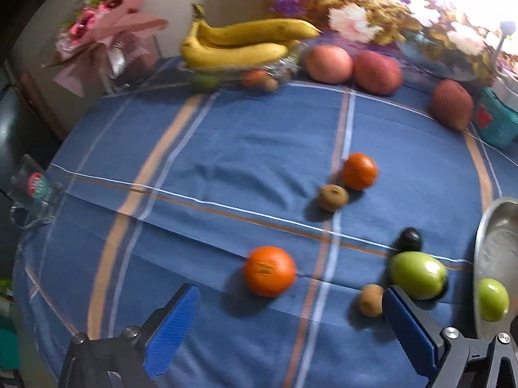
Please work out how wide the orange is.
Approx. 3.9 centimetres.

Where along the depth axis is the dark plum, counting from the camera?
Approx. 16.8 centimetres.

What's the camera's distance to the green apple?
Approx. 13.8 centimetres.

